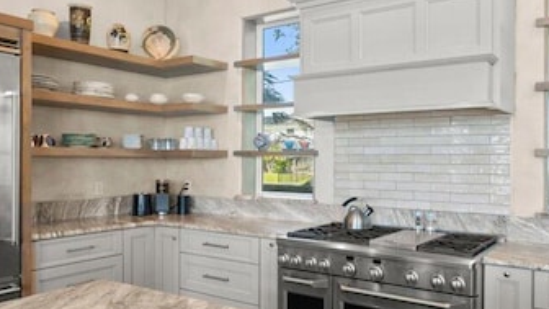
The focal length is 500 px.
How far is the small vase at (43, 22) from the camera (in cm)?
352.6
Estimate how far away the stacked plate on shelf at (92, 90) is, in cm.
381.4
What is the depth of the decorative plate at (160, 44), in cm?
433.2
